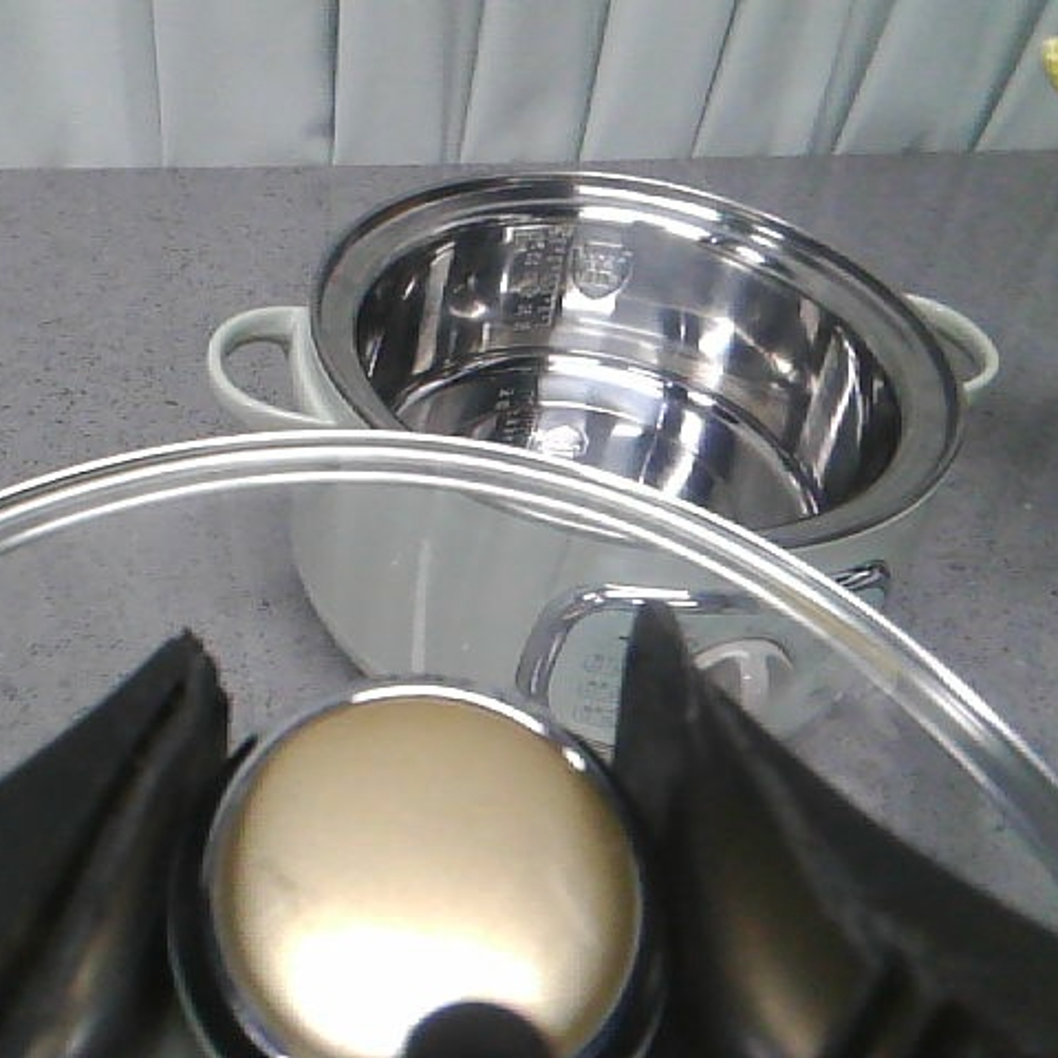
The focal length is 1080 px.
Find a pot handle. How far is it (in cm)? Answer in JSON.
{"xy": [283, 325], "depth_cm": 40.1}
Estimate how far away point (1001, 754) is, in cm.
17.2
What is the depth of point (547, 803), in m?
0.098
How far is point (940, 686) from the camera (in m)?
0.185
